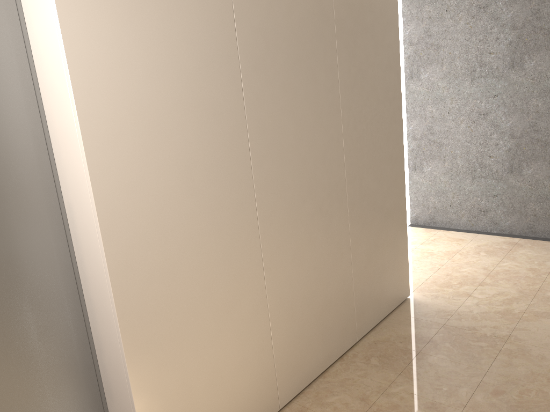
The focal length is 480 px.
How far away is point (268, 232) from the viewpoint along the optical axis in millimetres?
2351

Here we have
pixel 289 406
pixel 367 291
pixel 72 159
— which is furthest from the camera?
pixel 367 291

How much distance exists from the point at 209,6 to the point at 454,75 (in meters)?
3.57

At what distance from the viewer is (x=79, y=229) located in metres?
1.76

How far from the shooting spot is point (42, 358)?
1725 mm

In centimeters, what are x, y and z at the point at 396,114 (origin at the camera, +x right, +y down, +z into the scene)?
(84, -64, 330)

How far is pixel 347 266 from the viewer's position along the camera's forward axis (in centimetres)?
295

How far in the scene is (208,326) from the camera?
6.86 ft

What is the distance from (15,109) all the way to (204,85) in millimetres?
710

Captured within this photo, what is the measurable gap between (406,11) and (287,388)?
13.4ft

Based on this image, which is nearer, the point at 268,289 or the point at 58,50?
the point at 58,50

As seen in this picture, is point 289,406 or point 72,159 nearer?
point 72,159

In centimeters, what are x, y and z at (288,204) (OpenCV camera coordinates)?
(7, -1, 246)

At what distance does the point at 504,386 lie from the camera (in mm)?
2545

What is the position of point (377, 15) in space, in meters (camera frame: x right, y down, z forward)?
(0.65, -1.20, 3.01)

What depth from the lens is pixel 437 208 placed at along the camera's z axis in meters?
5.28

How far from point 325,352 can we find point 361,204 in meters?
0.94

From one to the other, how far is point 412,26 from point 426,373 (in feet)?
12.0

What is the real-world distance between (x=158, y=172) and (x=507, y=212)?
4.10 m

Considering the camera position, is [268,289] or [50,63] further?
[268,289]

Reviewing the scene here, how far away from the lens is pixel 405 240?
357 centimetres

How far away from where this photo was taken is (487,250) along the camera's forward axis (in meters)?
4.47

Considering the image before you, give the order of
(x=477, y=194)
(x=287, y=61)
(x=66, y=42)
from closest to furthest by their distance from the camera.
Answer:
(x=66, y=42)
(x=287, y=61)
(x=477, y=194)
